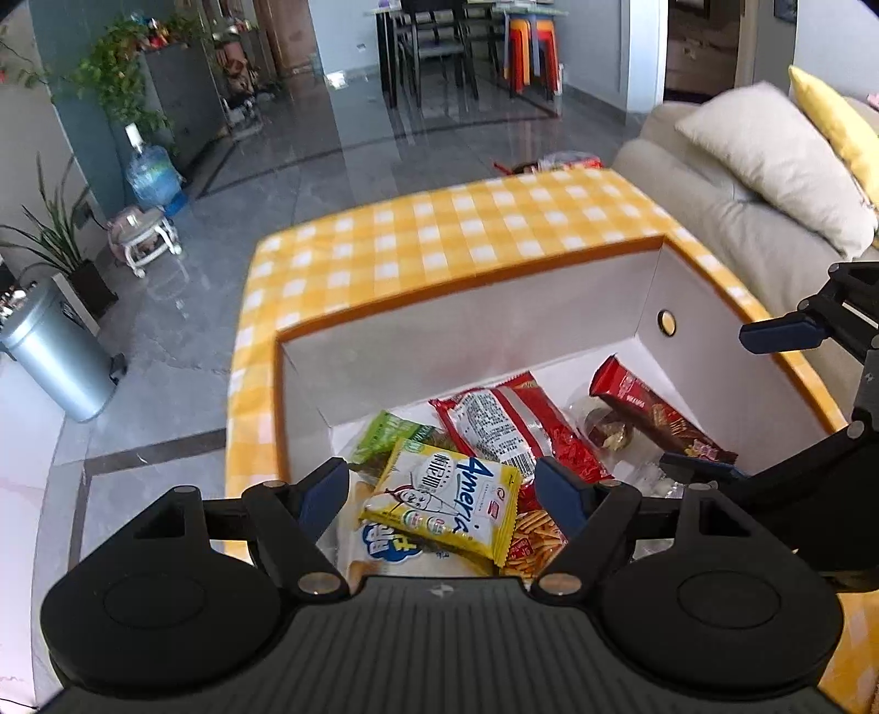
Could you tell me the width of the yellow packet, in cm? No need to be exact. About 8 centimetres.
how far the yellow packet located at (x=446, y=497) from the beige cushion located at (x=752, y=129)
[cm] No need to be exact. About 75 centimetres.
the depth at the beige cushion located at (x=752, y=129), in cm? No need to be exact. About 46 centimetres.
